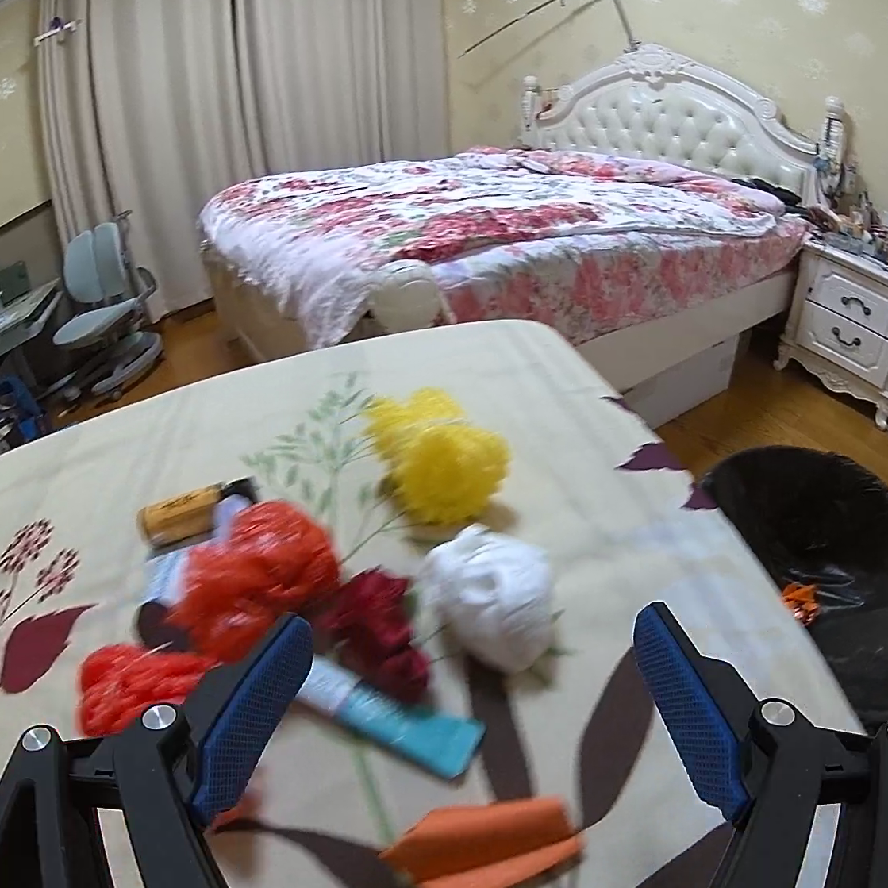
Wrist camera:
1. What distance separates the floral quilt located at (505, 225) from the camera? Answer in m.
0.739
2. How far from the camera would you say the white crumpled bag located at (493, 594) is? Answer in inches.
6.6
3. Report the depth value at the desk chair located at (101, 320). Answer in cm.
162.3
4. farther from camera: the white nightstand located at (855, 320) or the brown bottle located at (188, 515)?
white nightstand
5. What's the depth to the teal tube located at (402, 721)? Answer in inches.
6.3
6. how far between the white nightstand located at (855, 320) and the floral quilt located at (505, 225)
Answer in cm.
141.2
